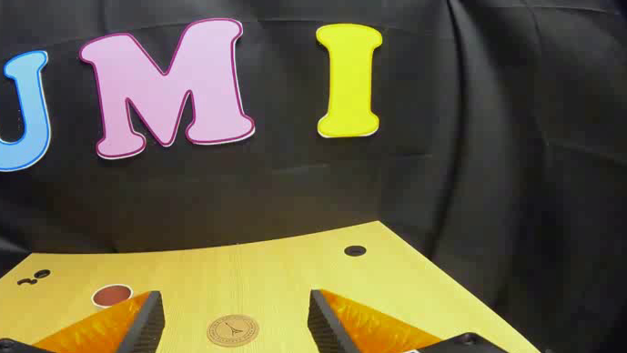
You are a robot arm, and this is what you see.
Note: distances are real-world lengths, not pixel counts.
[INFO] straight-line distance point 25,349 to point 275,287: 21.2 inches.
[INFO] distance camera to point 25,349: 1.7 inches.
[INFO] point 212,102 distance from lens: 22.6 inches.
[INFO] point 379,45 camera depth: 25.7 inches.
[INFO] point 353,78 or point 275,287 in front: Point 275,287.
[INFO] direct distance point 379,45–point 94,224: 34.9 inches.
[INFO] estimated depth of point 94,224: 23.1 inches.
